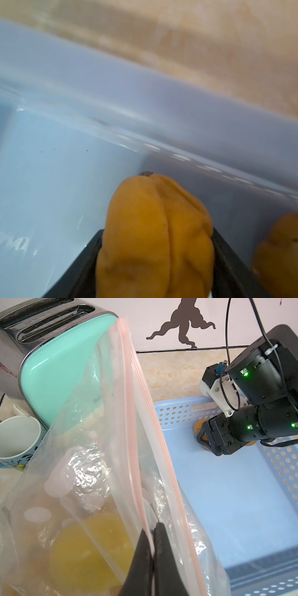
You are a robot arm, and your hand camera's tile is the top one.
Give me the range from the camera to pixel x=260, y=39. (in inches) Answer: approximately 4.3 inches
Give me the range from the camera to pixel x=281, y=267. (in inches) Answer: approximately 3.0 inches
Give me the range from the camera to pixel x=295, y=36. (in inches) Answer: approximately 4.2 inches
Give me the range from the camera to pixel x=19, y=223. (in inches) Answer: approximately 4.5 inches
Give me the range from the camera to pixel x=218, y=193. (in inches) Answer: approximately 4.2 inches
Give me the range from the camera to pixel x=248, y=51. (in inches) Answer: approximately 4.3 inches
